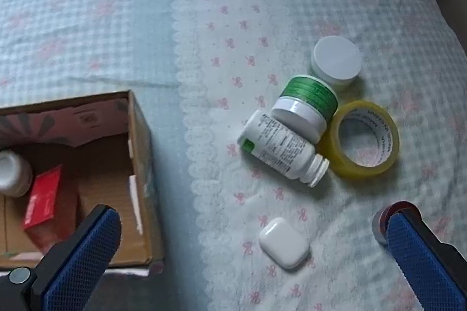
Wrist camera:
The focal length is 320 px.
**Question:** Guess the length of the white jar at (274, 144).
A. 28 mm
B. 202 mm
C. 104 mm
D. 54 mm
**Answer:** C

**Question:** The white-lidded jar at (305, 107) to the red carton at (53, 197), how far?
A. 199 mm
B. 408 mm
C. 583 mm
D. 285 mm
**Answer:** D

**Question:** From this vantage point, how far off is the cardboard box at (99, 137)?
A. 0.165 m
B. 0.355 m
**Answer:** B

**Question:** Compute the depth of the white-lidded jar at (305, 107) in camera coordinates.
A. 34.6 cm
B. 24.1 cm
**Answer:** A

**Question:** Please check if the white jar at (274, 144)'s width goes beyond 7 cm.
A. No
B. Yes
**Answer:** A

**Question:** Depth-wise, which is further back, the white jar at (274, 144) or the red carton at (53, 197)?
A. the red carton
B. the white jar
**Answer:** B

